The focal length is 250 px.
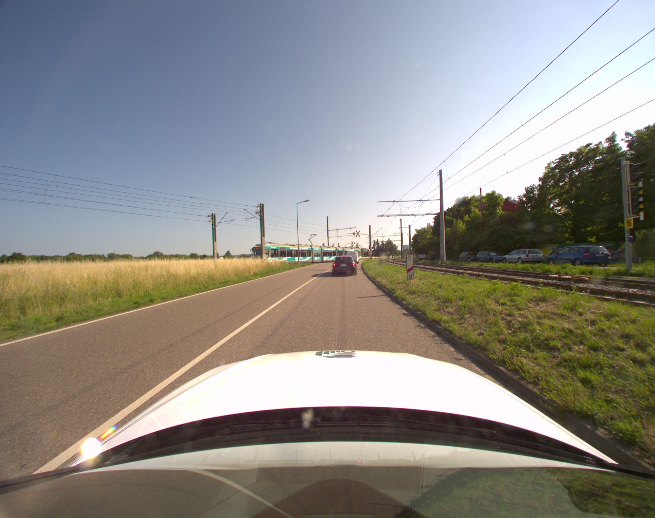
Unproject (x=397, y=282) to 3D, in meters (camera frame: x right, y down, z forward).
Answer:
(2.87, 1.06, 10.67)

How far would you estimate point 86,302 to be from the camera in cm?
769

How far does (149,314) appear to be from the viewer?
671 cm

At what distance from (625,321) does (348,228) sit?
53.4 m

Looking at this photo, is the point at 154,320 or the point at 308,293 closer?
the point at 154,320

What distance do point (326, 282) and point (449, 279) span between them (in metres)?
6.93

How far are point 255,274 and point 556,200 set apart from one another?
36.0 metres

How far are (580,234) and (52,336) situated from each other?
43.8 m

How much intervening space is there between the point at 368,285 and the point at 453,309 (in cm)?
685

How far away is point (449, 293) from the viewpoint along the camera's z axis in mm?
6389

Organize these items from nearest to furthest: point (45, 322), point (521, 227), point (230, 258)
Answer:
point (45, 322) → point (230, 258) → point (521, 227)

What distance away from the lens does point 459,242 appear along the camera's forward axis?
136 ft

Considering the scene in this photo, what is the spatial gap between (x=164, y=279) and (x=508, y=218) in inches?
1518

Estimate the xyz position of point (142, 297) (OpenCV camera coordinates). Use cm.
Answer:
(-699, 145, 903)

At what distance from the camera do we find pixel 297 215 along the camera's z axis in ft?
107

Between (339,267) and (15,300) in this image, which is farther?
(339,267)

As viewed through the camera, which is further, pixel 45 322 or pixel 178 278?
pixel 178 278

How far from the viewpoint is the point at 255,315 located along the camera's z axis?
6277mm

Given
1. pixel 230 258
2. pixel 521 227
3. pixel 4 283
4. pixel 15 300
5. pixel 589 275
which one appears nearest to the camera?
pixel 15 300

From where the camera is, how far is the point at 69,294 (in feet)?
24.3

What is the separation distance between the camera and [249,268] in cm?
2028

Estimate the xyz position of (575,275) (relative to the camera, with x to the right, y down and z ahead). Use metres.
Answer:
(10.27, 0.76, 10.34)

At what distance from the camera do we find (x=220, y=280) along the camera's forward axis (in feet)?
50.5
